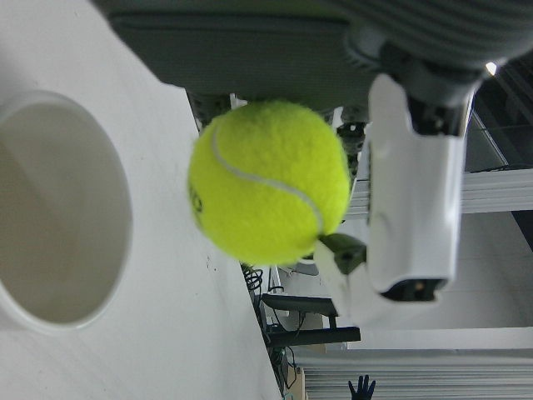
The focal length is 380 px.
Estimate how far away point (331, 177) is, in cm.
10.9
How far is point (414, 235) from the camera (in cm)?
7.8
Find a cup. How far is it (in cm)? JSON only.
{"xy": [58, 209], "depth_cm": 20.2}
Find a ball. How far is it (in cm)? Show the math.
Pixel: (268, 178)
Edges: (268, 102), (268, 266)
Span in the image = 266 - 102 = 164 px
Physical span ≈ 4.9 cm
Depth = focal length * physical span / span in the image = 380 * 4.9 / 164 = 11.4 cm
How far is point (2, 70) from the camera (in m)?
0.235
